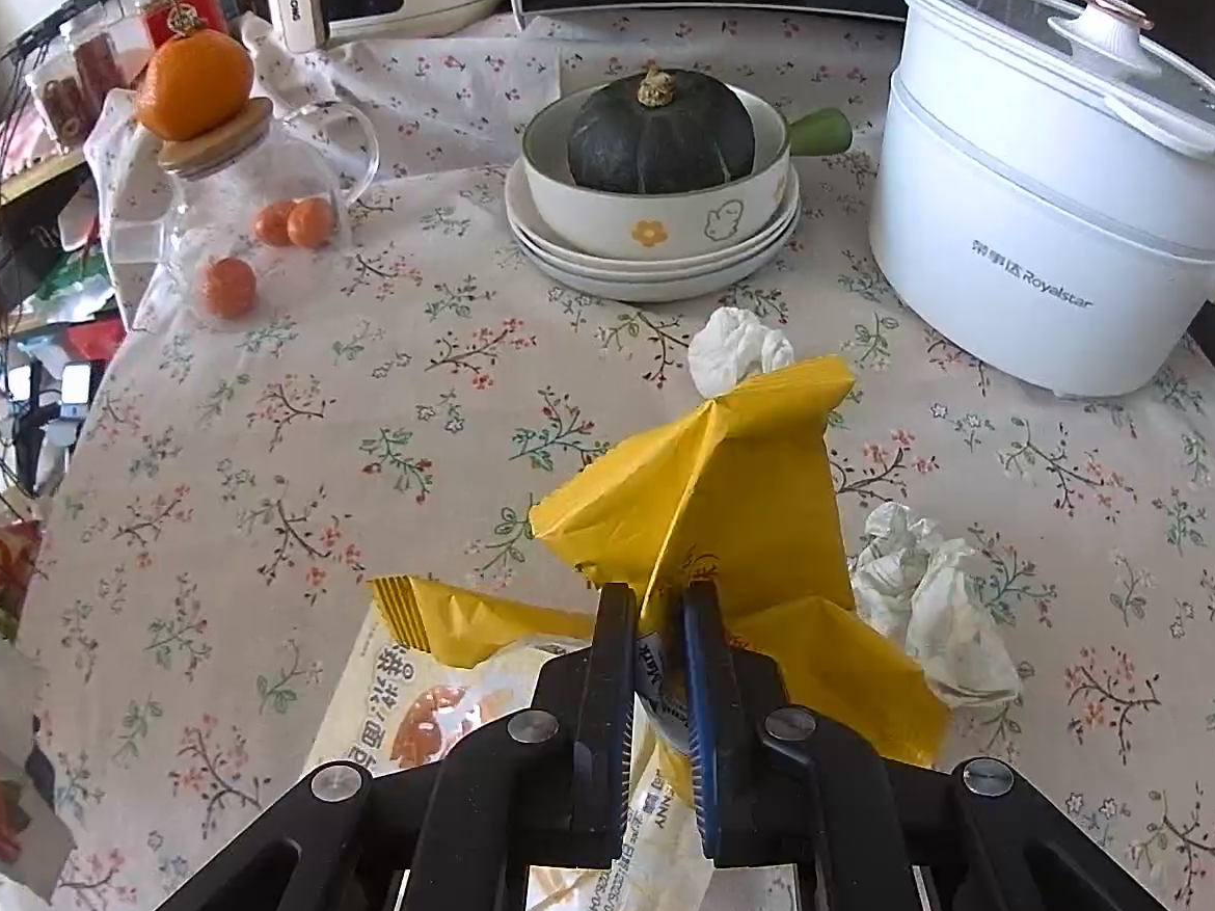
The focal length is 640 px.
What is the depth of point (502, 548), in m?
0.263
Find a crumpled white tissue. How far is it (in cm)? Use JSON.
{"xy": [737, 347], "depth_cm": 28.7}
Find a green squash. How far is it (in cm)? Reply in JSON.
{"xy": [662, 139], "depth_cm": 28.3}
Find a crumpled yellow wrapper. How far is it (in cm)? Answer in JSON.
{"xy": [737, 475], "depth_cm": 11.8}
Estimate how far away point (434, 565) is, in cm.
25.7
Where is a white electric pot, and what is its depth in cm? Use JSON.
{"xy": [1058, 230], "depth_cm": 23.0}
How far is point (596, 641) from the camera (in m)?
0.099
